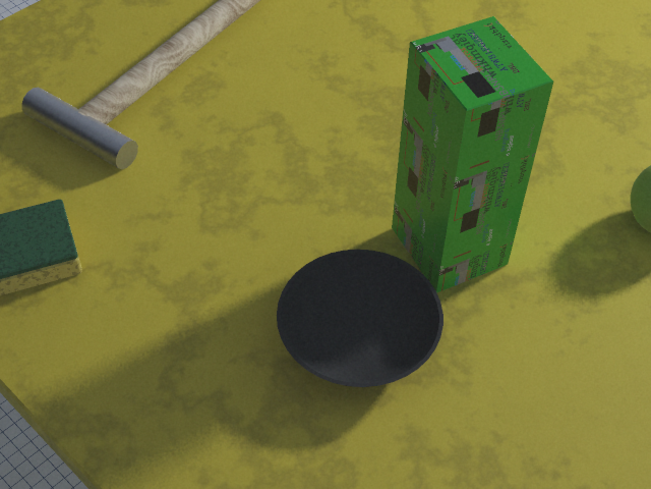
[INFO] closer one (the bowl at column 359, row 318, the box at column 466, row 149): The box
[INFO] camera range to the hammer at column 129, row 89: 87 centimeters
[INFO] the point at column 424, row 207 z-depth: 73 centimeters
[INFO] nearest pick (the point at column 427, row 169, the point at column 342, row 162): The point at column 427, row 169
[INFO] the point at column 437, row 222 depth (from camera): 71 centimeters
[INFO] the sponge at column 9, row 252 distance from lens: 75 centimeters
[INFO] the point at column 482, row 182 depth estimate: 68 centimeters
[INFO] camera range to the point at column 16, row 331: 74 centimeters
